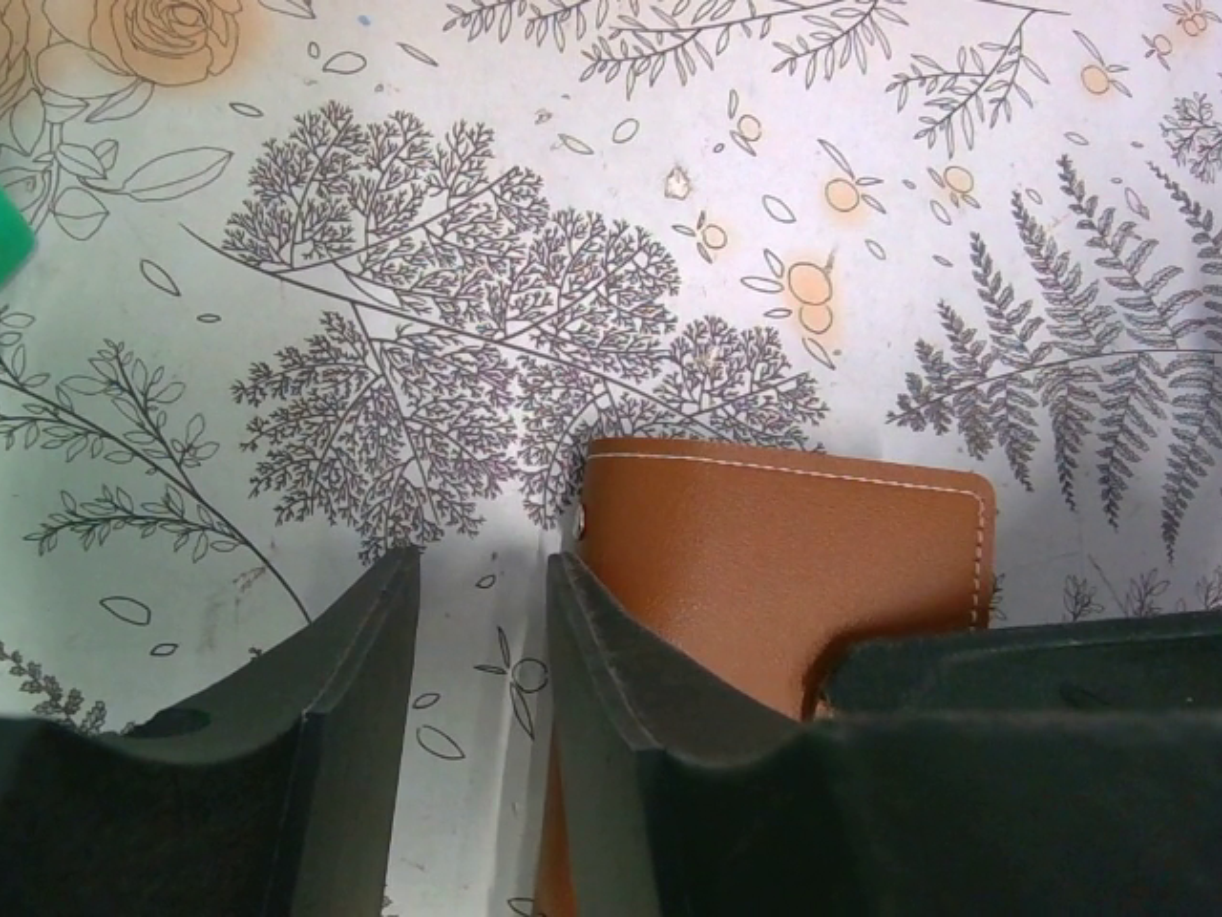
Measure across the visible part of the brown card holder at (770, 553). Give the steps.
Actual size ≈ 7.6 cm
Edge pixels: (581, 557), (988, 608)
Size in the image = sqrt((988 - 581)^2 + (608 - 557)^2) = 410 px
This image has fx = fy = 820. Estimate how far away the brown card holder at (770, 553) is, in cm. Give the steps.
Depth = focal length * actual size / size in the image = 820 * 7.6 / 410 = 15.2 cm
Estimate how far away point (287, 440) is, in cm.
15.0
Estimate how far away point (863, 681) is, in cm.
13.8
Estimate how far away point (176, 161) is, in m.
0.152
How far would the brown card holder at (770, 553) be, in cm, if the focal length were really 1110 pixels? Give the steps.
Depth = focal length * actual size / size in the image = 1110 * 7.6 / 410 = 20.6 cm
